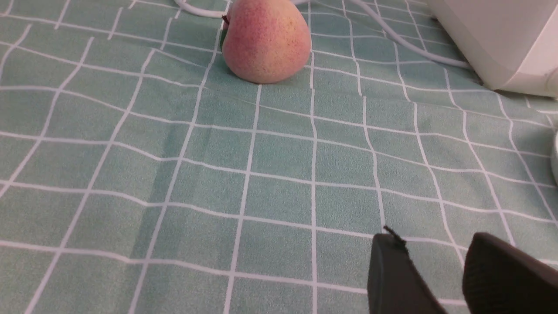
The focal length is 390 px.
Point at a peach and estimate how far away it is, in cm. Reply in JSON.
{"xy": [266, 42], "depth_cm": 30.9}
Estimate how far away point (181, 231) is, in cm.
23.7
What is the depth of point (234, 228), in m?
0.247
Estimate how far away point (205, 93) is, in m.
0.341
